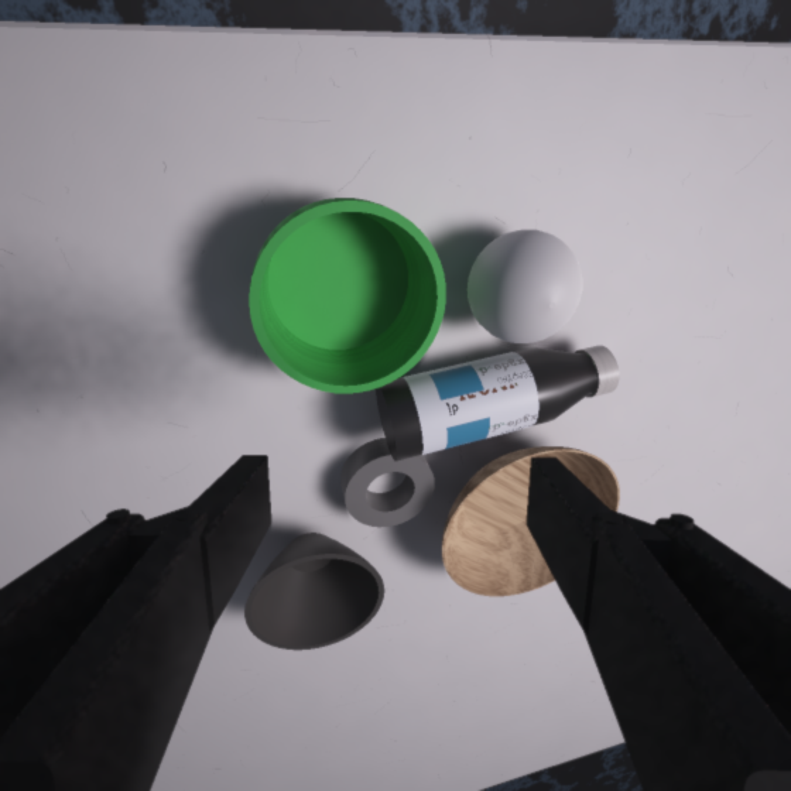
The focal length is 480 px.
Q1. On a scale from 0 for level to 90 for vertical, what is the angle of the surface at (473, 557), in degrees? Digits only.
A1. 50

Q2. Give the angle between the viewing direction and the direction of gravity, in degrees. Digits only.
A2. 32

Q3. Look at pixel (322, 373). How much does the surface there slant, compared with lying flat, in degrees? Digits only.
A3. 87

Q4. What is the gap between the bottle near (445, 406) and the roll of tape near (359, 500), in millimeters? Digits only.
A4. 4

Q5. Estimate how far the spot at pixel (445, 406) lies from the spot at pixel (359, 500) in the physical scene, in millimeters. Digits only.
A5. 90

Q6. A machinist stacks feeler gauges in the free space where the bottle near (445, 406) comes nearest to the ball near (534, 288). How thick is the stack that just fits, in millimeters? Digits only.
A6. 14

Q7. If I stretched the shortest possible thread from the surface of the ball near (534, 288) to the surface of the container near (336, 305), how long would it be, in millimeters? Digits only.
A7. 18

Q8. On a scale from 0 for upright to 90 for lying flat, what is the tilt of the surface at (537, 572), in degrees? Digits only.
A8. 29

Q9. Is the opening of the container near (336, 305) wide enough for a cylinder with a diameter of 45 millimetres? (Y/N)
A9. Y

